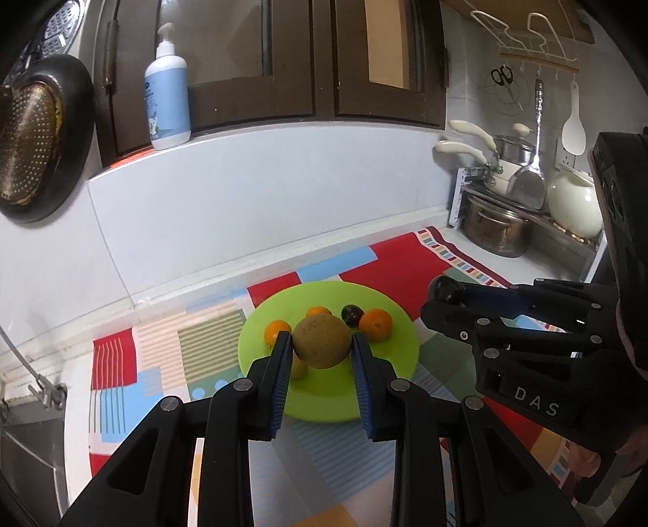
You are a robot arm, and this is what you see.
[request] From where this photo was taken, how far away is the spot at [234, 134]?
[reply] Approximately 27.4 centimeters.
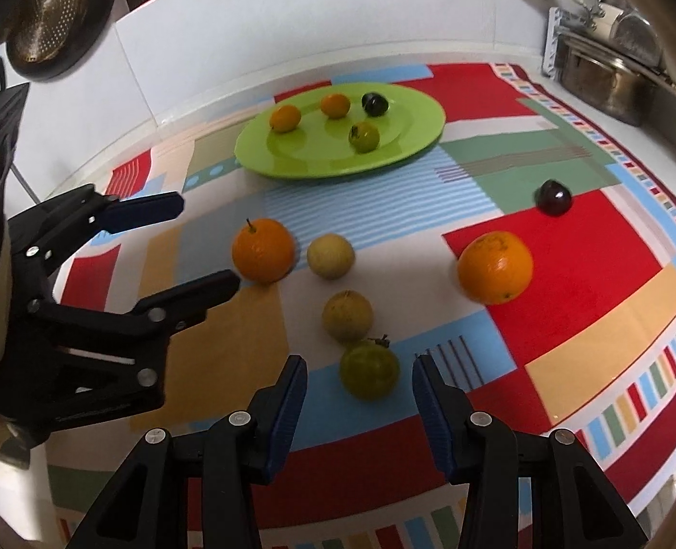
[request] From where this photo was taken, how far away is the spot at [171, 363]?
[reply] Approximately 16.5 centimeters.
